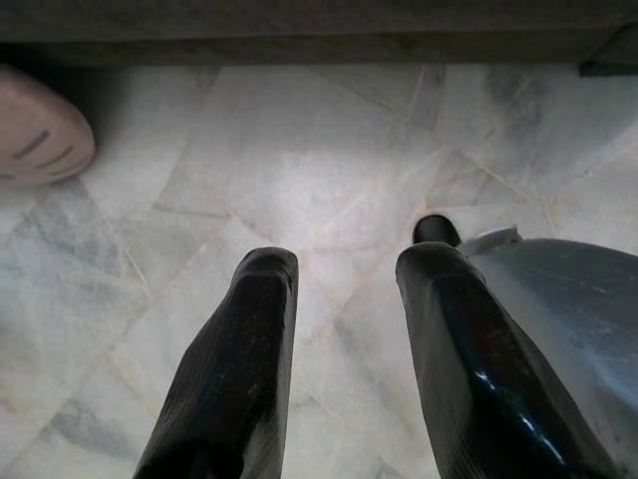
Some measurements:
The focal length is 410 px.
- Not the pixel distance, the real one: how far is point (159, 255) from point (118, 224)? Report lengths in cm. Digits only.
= 10.4
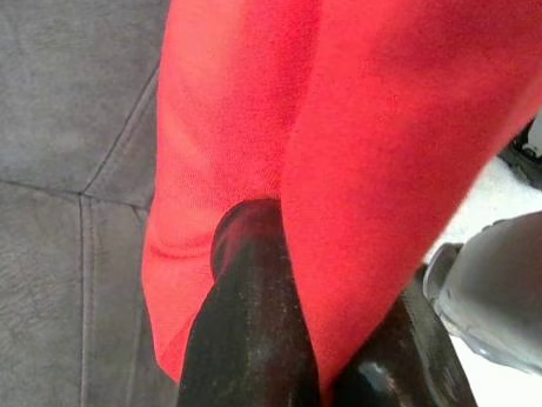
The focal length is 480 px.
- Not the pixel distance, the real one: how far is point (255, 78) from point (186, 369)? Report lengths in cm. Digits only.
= 5.2
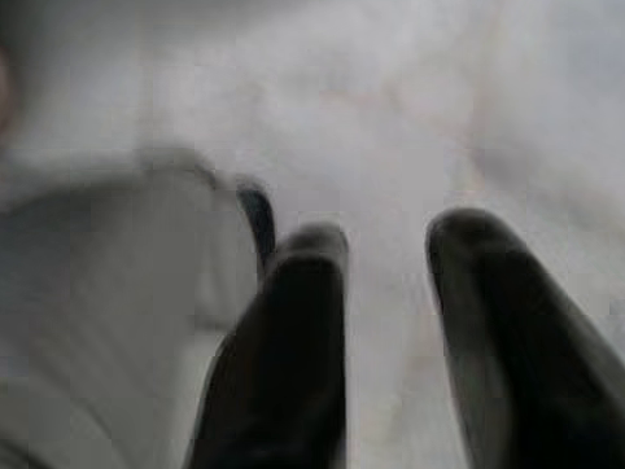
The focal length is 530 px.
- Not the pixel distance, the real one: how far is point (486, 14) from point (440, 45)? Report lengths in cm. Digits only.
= 6.4
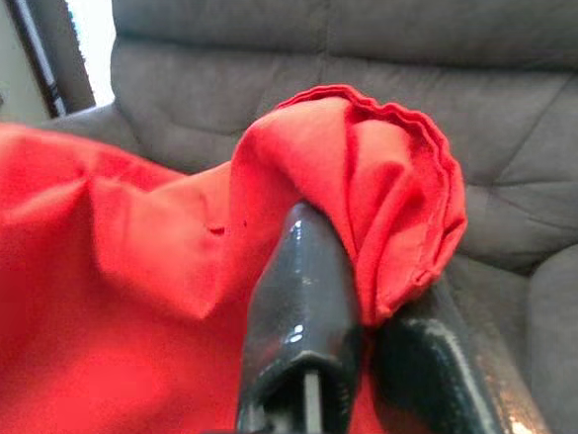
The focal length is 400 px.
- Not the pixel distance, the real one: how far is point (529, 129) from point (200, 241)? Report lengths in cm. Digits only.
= 69.6
